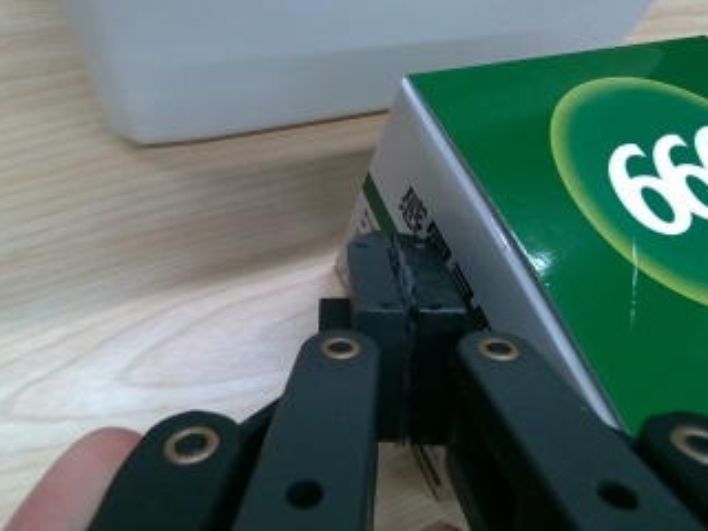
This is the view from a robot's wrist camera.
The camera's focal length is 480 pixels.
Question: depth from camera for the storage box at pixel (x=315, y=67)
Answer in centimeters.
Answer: approx. 15.5 cm

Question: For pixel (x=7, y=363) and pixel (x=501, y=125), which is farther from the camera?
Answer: pixel (x=7, y=363)

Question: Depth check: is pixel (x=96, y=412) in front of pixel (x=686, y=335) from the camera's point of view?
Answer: no

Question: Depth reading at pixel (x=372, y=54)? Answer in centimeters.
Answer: approx. 15.9 cm

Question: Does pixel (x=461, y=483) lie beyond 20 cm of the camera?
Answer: no

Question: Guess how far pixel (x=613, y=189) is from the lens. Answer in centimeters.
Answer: approx. 9.5 cm

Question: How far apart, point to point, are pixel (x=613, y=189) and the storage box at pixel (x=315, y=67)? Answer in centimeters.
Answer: approx. 10.0 cm

